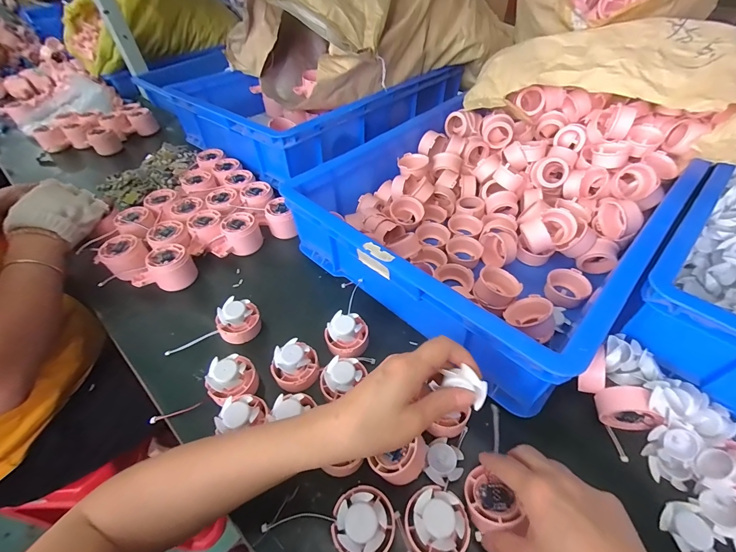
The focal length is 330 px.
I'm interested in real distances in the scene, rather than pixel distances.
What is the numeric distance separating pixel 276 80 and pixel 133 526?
2.721 feet

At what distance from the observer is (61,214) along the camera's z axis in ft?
1.597

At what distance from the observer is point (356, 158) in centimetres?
53.1

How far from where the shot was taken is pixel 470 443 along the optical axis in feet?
1.136

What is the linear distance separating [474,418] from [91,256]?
608 mm

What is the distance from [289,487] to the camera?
1.082 ft

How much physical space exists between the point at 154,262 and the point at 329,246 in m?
0.251

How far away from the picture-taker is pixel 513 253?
1.567 ft

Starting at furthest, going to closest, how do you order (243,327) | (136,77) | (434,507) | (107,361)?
1. (136,77)
2. (107,361)
3. (243,327)
4. (434,507)

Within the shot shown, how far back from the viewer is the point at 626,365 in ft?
1.159

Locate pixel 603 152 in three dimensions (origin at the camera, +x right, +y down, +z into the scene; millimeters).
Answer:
(366, -192, 516)

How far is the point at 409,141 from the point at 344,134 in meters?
0.131

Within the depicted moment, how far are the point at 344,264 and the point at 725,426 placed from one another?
1.443 ft

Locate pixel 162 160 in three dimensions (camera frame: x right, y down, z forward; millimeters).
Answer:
(-436, -247, 706)

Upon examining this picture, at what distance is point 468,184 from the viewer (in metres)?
0.577

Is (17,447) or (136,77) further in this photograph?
(136,77)

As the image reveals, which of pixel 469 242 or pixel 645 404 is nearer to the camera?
pixel 645 404

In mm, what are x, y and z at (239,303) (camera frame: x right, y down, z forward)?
(-169, 36, 436)

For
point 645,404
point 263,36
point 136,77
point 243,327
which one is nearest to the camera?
point 645,404

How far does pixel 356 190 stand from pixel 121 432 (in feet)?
1.823

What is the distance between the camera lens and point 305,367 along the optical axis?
0.397m

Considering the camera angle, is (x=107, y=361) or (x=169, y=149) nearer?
(x=107, y=361)

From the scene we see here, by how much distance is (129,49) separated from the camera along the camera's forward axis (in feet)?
2.825
